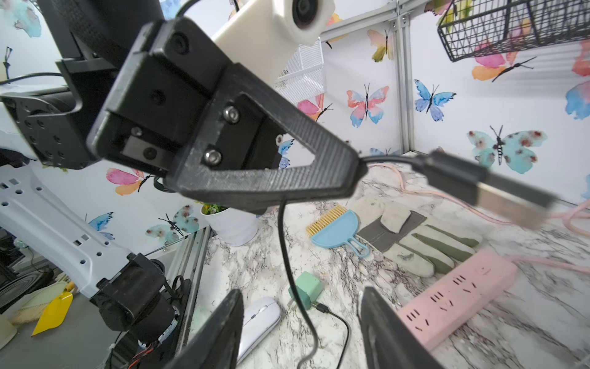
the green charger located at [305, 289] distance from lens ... 349 millimetres
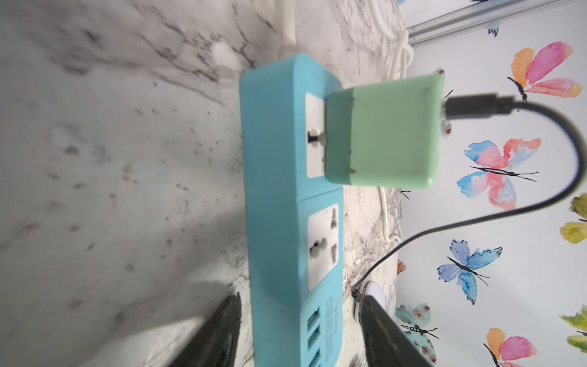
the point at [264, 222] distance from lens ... 95 millimetres
